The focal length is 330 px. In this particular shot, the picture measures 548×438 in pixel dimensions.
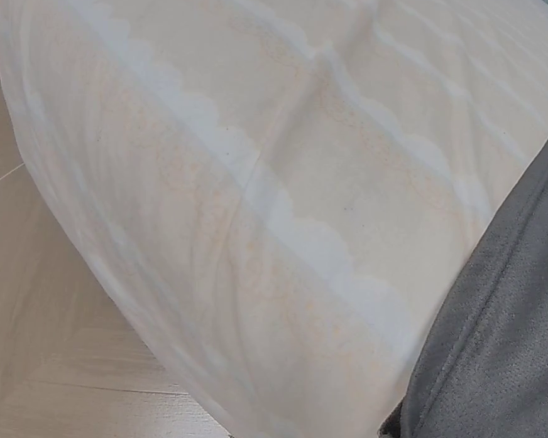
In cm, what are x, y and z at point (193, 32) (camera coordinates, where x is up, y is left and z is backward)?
(9.6, 4.6, -17.0)

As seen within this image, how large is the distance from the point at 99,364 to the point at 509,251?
1.786ft

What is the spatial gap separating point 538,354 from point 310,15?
227mm

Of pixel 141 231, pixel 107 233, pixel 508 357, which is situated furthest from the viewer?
pixel 107 233

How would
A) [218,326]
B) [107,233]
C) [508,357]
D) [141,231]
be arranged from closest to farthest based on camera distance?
1. [508,357]
2. [218,326]
3. [141,231]
4. [107,233]

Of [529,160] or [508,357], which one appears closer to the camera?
[508,357]

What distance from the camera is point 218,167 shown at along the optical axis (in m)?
0.126

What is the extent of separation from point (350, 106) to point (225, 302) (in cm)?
10.3

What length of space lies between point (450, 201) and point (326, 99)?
74mm

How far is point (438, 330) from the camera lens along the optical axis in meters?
0.091

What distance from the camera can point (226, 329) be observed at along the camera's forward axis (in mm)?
121

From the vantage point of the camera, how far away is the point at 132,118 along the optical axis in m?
0.145

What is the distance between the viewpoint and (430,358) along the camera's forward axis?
0.282 ft

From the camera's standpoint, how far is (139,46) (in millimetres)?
161

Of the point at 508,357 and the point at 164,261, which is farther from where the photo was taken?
the point at 164,261

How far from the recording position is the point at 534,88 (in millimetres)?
239

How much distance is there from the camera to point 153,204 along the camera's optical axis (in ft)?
0.446

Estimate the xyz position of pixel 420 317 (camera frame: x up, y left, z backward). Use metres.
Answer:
(-0.032, -0.047, -0.096)

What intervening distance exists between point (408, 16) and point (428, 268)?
24.3cm

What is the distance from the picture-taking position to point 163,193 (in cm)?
13.2

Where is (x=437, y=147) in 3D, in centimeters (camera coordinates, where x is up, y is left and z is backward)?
(3.8, -7.6, -14.7)

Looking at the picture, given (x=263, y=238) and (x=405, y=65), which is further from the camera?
(x=405, y=65)

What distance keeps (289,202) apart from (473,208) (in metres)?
0.082
